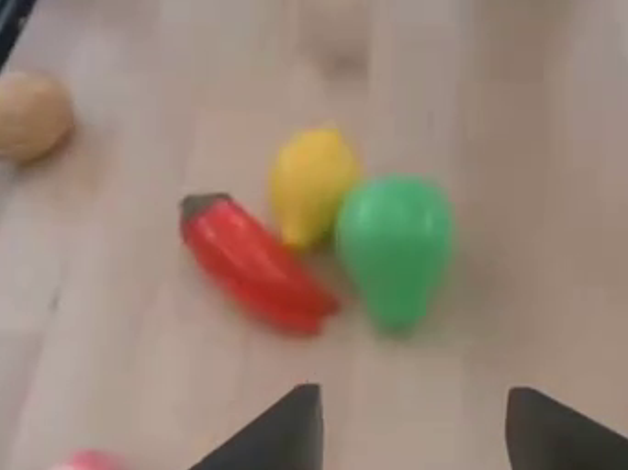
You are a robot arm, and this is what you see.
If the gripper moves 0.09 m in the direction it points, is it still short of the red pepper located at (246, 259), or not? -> Yes
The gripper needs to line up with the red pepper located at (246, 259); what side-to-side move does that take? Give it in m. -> 0.062 m left
